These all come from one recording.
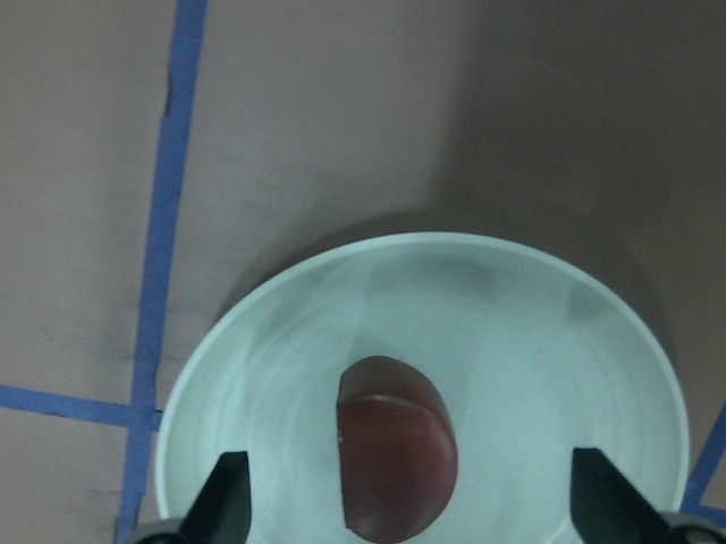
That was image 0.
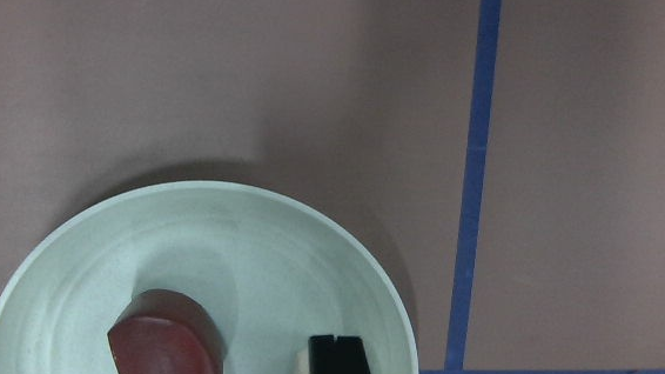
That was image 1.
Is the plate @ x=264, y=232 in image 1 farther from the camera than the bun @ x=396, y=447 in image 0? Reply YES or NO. YES.
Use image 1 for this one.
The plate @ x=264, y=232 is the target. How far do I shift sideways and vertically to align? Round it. Left: 1 inch; up: 1 inch.
